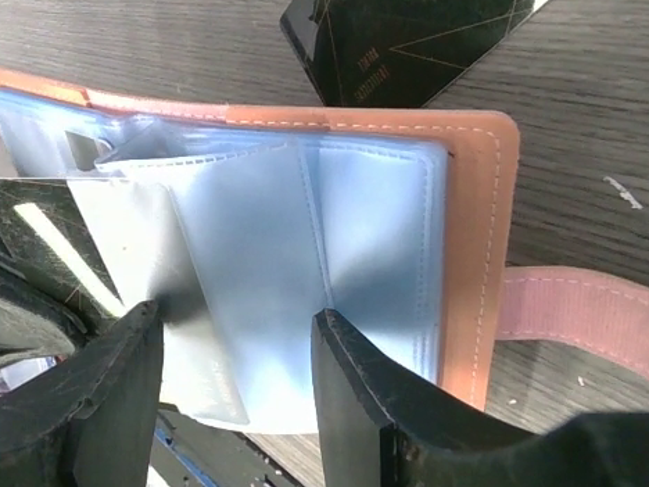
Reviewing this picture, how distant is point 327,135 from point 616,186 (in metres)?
0.07

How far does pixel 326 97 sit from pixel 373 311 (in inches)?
3.22

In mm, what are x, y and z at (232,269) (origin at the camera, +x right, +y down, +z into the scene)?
(-22, 6, 140)

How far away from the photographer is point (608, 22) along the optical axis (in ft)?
0.43

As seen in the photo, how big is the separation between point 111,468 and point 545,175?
11.7 cm

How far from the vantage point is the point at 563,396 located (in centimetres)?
16.8

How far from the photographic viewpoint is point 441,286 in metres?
0.13

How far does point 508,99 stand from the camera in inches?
5.96

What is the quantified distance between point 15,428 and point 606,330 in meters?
0.13

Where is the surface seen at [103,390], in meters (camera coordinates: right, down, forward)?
(-0.032, 0.021, 0.084)

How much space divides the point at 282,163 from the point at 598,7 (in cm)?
7.3

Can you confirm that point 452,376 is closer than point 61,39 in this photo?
Yes

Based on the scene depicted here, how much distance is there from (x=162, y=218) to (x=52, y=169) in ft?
0.15

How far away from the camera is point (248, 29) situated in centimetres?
20.9

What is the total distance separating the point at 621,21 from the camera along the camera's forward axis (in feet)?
0.42

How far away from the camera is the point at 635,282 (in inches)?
5.69

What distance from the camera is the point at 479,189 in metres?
0.12

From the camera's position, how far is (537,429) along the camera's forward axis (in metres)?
0.18

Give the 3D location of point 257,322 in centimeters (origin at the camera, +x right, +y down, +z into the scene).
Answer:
(-1.7, 2.0, 14.8)

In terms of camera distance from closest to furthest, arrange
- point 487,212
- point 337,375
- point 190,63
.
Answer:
point 337,375 < point 487,212 < point 190,63

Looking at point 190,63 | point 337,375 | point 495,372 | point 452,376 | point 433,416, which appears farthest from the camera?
point 190,63

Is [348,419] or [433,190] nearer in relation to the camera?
[348,419]

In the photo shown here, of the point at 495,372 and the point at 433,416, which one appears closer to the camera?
the point at 433,416
